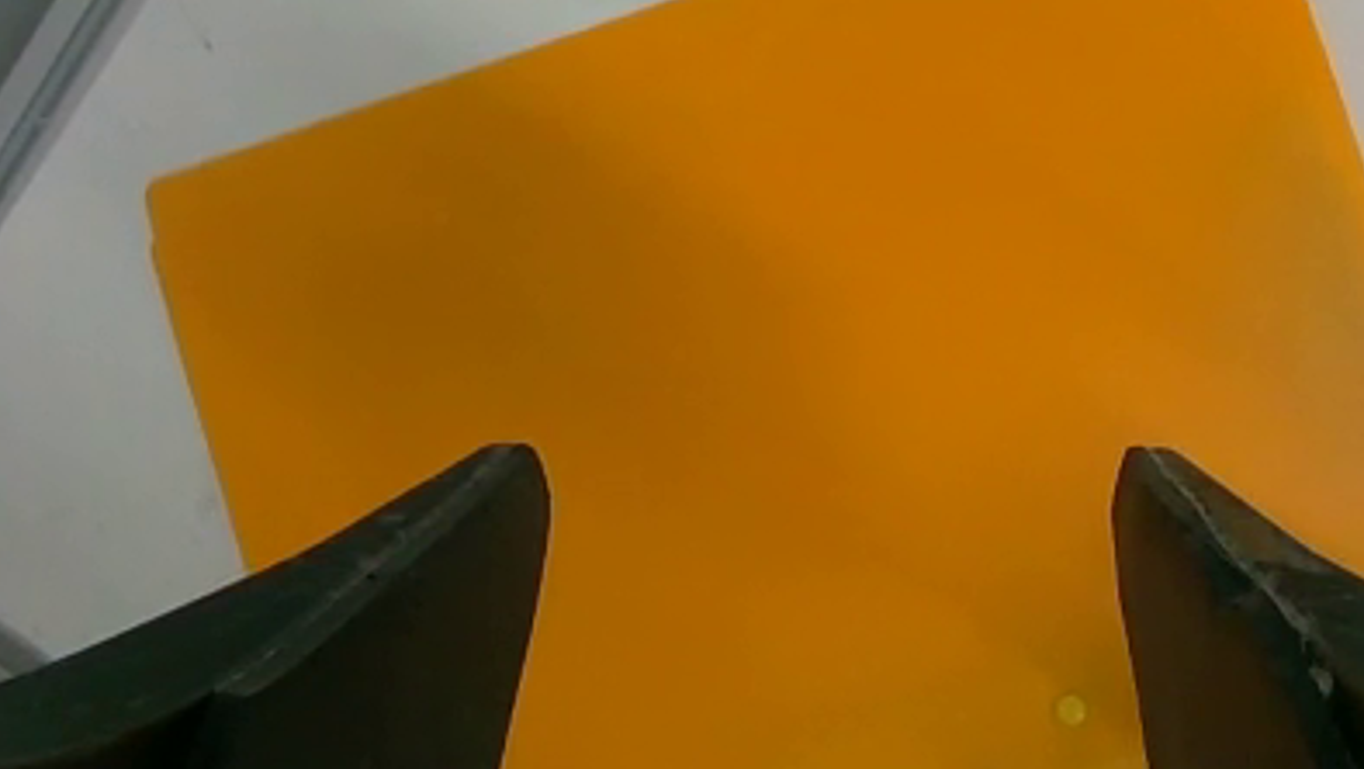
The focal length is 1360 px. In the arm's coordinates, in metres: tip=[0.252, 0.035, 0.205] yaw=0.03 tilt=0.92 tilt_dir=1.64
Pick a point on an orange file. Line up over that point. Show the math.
Orange file: at (797, 310)
Going straight down, the gripper lands at: (896, 418)
Offset right in the picture ≈ -0.025 m
Offset up in the picture ≈ 0.029 m
Picture right, in the arm's axes = (cos(yaw), sin(yaw)) = (cos(0.03), sin(0.03)) = (1.000, 0.030)
Picture up, in the arm's axes = (-sin(yaw), cos(yaw)) = (-0.030, 1.000)
Move = offset right * picture right + offset up * picture up = -0.025 * (1.000, 0.030) + 0.029 * (-0.030, 1.000) = (-0.026, 0.028) m
Target = tip + move = (0.252, 0.035) + (-0.026, 0.028) = (0.226, 0.063) m
Length of the move = sqrt((-0.026)^2 + 0.028^2) = 0.038 m
Lined up to begin with (within 0.02 m)? 0.038 >= 0.02, so no
